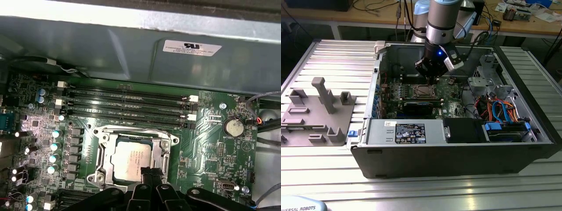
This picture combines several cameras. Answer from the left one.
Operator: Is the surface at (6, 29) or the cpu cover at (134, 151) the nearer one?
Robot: surface at (6, 29)
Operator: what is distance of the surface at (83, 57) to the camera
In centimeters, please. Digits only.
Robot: 15.1
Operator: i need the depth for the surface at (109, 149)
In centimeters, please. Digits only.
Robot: 19.8
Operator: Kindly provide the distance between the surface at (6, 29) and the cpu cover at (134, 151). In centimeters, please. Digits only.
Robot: 15.3
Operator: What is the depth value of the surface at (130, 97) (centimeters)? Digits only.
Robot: 20.5
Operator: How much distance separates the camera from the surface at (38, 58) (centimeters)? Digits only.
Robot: 15.7
